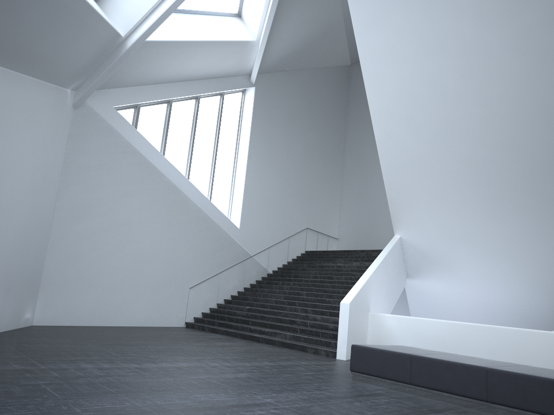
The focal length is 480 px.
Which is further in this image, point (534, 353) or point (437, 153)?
point (437, 153)

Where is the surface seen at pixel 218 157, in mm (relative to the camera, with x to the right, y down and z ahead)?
(-2237, -1925, 18454)

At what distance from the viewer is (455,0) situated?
31.3 feet

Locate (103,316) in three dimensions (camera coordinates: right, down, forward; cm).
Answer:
(-479, 300, 1321)

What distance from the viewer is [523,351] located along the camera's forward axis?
957 centimetres

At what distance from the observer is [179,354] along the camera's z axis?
9.00 metres

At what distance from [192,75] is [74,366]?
1146cm

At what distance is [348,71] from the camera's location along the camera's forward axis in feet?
89.2

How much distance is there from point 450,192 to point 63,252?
10423 mm

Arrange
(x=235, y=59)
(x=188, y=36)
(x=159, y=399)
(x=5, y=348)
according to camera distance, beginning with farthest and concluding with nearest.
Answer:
(x=235, y=59), (x=188, y=36), (x=5, y=348), (x=159, y=399)

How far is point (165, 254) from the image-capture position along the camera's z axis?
15.2 meters

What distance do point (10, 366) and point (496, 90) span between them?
10.1 meters

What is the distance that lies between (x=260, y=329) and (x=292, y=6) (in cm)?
1026

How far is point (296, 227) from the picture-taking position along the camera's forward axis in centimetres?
2199

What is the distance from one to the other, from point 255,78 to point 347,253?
807cm

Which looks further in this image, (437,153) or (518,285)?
(518,285)

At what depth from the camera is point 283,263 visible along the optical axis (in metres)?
21.0

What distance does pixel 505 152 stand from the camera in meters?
11.1

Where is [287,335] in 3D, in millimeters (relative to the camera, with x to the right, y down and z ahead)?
(265, 3381, 12679)

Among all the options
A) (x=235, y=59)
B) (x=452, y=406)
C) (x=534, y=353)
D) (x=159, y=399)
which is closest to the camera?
(x=159, y=399)

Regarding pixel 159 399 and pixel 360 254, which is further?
pixel 360 254

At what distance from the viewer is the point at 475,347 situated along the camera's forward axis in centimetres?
1029

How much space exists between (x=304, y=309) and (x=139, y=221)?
562cm
